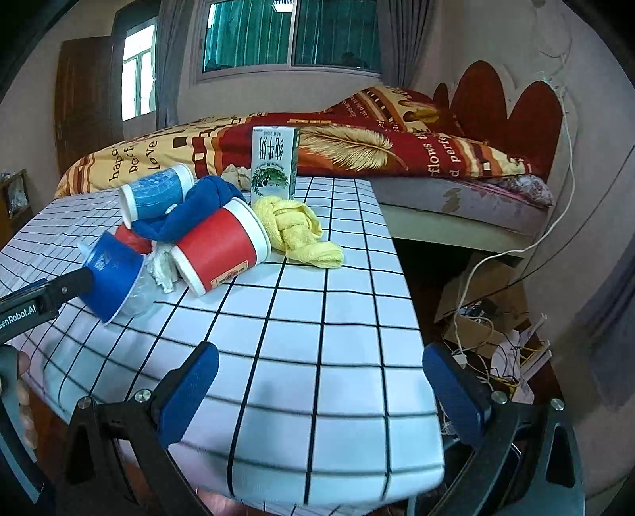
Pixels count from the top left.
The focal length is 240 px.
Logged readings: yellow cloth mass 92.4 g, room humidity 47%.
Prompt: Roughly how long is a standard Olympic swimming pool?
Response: A standard Olympic swimming pool is 50 metres long.

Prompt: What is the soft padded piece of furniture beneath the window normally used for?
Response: It is normally used for sleeping or resting.

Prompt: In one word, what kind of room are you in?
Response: Bedroom

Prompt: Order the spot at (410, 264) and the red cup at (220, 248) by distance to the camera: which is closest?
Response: red cup at (220, 248)

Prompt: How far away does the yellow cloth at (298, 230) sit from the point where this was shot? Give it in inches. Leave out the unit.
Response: 9.8

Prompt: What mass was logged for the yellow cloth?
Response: 92.4 g

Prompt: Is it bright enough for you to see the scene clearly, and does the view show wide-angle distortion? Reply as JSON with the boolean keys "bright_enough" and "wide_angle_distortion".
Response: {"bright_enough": true, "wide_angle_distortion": true}

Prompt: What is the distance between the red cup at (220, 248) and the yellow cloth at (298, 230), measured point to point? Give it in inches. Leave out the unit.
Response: 3.3

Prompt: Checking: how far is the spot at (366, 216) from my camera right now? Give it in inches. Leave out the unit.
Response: 14.4

